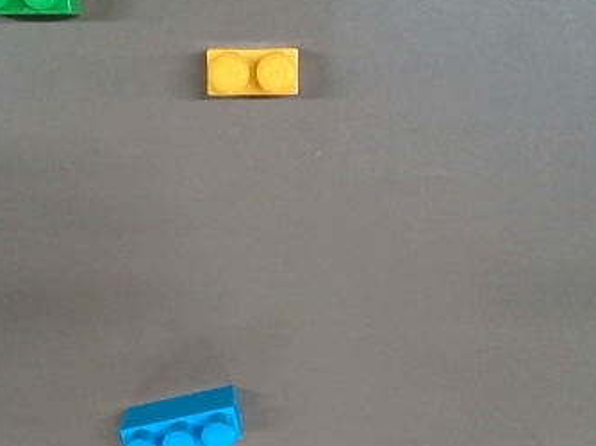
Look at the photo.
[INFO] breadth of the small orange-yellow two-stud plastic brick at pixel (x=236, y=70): 3.1 cm
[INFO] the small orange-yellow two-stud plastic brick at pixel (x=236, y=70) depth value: 46.3 cm
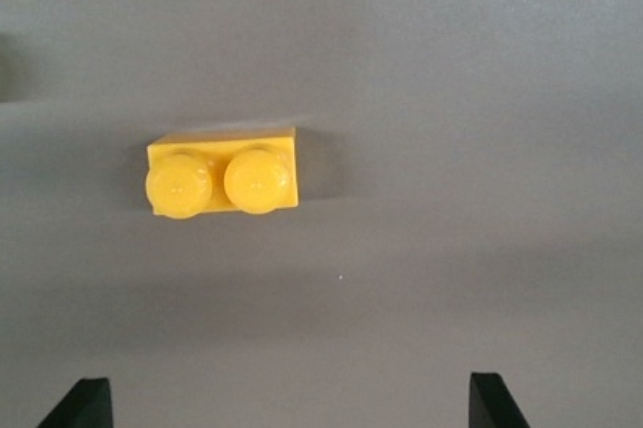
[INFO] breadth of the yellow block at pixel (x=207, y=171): 3.4 cm
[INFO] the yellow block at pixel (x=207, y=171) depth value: 24.4 cm
